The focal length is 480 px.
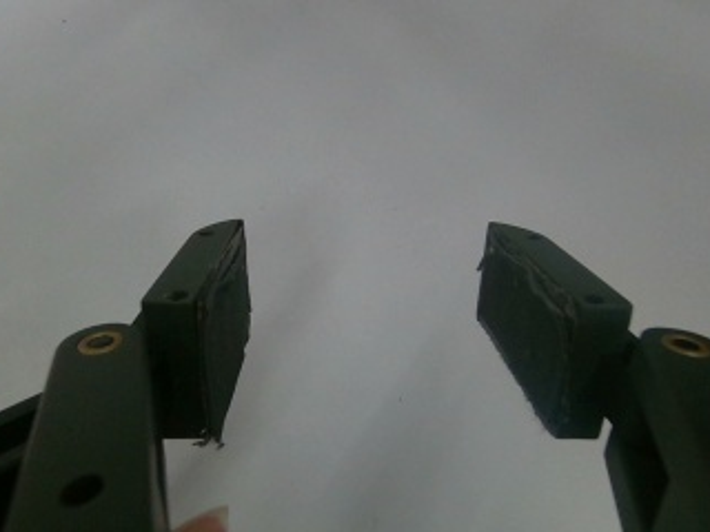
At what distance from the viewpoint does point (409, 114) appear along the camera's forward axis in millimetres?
198

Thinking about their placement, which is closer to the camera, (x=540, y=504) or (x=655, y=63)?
(x=540, y=504)

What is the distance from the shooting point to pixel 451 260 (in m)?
0.181

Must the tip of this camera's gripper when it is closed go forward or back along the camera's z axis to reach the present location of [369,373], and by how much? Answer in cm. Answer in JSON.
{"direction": "forward", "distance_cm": 4.9}

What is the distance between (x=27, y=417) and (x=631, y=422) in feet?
0.290

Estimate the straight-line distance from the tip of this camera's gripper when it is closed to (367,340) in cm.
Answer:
6.0

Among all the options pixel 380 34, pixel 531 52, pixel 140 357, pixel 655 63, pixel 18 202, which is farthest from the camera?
pixel 655 63

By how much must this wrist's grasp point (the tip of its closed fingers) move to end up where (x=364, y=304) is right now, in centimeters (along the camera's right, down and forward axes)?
(0.3, 1.8, 5.6)

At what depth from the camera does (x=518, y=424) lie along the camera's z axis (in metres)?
0.168

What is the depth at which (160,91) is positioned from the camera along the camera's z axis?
0.166 m

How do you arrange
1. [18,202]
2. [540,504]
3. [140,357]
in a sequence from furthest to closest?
[540,504], [18,202], [140,357]

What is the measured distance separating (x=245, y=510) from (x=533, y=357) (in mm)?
92

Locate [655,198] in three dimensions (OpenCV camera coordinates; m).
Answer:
(0.139, -0.031, 0.228)

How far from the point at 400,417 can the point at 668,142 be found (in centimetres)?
20.0

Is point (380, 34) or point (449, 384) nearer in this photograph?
point (449, 384)

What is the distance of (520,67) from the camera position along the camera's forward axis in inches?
8.99

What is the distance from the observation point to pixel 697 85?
268 millimetres

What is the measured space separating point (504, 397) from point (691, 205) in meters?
0.147

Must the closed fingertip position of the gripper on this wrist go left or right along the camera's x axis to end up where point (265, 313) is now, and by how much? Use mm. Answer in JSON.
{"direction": "left", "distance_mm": 29}

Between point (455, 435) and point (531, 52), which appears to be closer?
point (455, 435)

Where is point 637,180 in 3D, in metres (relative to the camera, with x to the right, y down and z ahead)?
(0.131, -0.040, 0.228)

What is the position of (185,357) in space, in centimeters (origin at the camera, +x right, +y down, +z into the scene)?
(-2.7, 1.5, 7.7)

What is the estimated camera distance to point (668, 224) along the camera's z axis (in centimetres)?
22.5

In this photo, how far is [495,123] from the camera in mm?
212

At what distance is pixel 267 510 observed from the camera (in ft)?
0.439

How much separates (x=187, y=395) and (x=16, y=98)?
13.1 cm

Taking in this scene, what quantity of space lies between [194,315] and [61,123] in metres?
0.117
